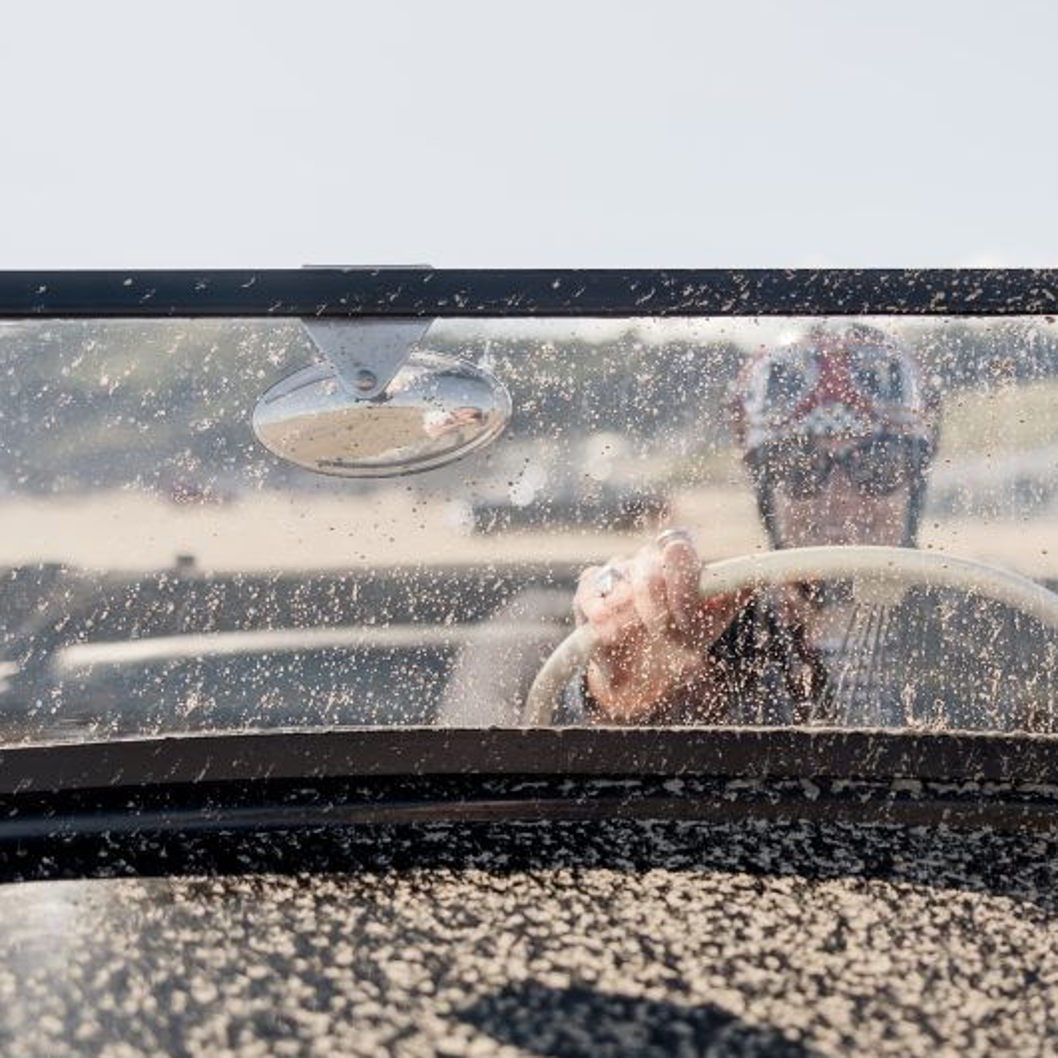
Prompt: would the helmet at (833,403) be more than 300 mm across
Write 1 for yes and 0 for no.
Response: 0

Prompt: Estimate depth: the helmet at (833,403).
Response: 322.9 cm.

